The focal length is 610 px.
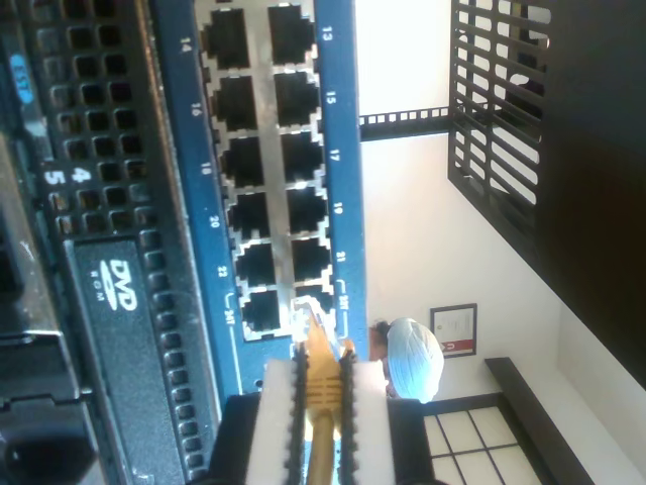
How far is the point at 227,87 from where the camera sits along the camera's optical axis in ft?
0.465

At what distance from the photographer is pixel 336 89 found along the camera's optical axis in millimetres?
146

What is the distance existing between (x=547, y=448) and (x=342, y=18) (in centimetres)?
376.8

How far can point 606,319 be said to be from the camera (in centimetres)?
34.2

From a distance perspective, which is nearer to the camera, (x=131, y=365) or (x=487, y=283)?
(x=131, y=365)

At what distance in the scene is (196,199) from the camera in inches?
5.95

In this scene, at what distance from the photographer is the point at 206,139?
14.6cm

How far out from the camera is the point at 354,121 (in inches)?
5.88

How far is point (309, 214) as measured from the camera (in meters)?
0.158

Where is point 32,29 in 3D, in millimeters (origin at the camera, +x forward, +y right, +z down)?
(121, -58, -41)

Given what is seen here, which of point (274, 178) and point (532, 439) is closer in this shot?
point (274, 178)

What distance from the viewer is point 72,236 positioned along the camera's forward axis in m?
0.140

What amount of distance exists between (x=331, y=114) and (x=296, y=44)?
0.018m

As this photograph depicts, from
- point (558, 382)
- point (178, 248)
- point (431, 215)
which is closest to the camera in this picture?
point (178, 248)

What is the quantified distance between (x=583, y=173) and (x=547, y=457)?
3.499m

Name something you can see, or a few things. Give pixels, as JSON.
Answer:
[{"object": "small clear plastic plug", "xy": [311, 316]}]

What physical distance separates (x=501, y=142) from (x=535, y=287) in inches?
126.25

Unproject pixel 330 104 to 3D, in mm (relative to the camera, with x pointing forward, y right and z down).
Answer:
(147, 0, -32)
